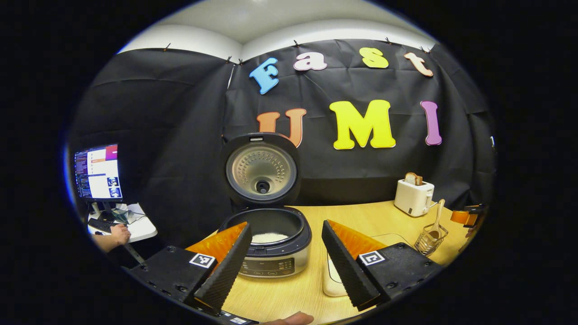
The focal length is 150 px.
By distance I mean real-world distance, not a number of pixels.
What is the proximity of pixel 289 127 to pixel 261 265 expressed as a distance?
2.446 ft

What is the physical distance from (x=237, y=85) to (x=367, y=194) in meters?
1.226

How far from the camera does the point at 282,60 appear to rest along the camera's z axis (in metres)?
0.767

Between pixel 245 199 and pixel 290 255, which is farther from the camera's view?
pixel 245 199

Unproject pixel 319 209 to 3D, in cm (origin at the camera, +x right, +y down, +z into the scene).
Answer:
(16.6, 27.2, 70.8)

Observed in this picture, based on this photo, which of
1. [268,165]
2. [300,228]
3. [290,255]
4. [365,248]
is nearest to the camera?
[365,248]

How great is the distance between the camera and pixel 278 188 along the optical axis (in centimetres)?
40.4

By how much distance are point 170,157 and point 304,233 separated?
0.875 metres

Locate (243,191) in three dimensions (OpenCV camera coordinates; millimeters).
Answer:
(-129, 90, 392)

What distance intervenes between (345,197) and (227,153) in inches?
25.52

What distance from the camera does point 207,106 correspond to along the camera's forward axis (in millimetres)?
823

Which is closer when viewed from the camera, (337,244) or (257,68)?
(337,244)

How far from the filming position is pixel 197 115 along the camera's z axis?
2.527 feet

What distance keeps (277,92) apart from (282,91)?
4.1cm

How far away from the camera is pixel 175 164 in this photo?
26.96 inches

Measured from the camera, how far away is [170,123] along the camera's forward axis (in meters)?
0.623

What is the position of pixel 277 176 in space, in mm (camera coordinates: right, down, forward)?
(-28, 40, 390)

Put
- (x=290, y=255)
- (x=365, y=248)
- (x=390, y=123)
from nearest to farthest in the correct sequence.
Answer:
(x=365, y=248), (x=290, y=255), (x=390, y=123)

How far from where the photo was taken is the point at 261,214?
1.280ft

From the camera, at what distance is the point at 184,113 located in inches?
27.24

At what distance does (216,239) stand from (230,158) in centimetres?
28.0

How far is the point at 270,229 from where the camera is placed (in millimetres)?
395

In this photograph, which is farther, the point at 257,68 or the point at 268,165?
the point at 257,68
